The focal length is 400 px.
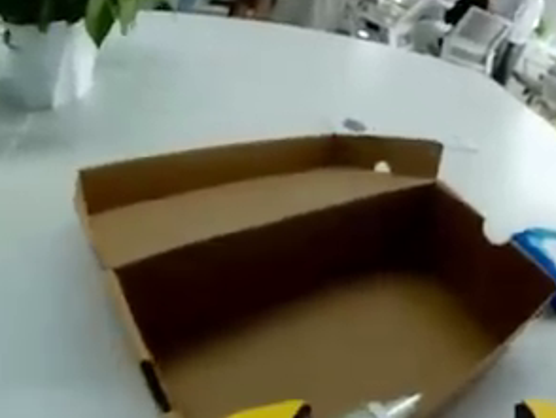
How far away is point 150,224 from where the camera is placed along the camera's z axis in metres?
0.290

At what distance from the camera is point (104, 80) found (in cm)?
59.6

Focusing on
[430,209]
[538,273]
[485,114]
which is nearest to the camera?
[538,273]

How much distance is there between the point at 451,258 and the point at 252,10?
9.371 ft

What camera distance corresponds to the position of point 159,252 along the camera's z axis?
22.8cm

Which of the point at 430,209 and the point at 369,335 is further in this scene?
the point at 430,209

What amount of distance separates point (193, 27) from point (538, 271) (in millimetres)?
894

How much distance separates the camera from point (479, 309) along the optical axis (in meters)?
0.325

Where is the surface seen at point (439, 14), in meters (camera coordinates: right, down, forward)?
(1.196, -1.622, 2.806)

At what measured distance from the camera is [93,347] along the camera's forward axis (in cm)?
26.5

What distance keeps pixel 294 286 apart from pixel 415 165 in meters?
0.167

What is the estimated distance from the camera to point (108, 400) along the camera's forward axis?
23.6 cm

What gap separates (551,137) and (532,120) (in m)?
0.098

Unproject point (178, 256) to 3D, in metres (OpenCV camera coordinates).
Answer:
(-0.061, 0.027, 0.237)

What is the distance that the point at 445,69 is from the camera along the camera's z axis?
1.069m

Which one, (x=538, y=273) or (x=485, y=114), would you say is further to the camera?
(x=485, y=114)

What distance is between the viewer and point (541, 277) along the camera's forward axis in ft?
0.876

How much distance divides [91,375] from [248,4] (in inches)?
115.39

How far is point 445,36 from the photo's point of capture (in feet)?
8.950

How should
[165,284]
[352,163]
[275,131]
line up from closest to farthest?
[165,284] < [352,163] < [275,131]

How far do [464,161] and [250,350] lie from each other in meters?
0.487

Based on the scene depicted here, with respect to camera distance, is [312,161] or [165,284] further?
[312,161]

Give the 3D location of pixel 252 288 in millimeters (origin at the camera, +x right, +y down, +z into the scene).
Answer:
(-21, 58, 297)
